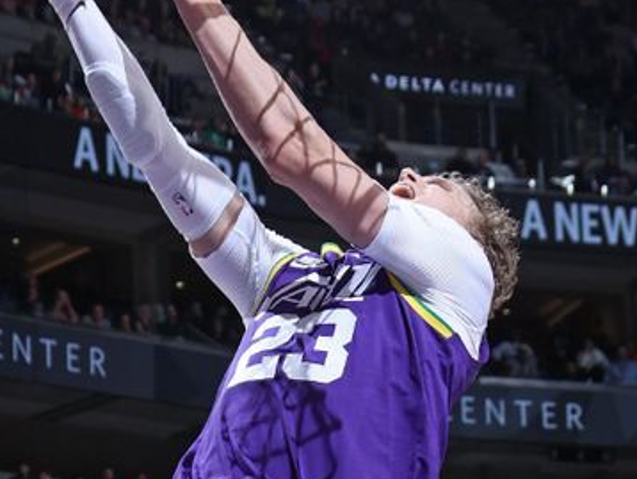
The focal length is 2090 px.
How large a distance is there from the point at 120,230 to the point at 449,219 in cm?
2170

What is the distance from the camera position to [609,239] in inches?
992

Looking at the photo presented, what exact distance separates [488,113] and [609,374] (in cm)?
421

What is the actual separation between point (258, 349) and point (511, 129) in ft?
79.7

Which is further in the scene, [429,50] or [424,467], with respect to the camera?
[429,50]

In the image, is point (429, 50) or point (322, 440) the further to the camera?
point (429, 50)

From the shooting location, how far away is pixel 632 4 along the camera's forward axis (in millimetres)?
30597

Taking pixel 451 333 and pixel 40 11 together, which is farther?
pixel 40 11

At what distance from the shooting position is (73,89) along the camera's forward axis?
2305 centimetres

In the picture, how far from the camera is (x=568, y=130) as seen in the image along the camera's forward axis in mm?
27854

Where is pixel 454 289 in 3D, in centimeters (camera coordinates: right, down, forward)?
(26, 10, 399)

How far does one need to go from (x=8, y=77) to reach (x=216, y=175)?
1915 cm

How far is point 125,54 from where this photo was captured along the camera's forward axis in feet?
13.1

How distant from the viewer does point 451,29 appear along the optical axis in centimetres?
3015

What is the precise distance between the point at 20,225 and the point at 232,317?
302cm

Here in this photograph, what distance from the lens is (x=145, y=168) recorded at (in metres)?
4.08

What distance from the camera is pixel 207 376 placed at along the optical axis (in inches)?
884

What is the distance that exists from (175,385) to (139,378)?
1.45 feet

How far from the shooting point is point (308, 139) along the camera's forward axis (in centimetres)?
373

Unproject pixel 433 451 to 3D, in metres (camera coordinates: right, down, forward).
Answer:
(0.21, 0.40, 3.91)

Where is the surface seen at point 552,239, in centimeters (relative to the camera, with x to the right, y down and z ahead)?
(277, 0, 2470)
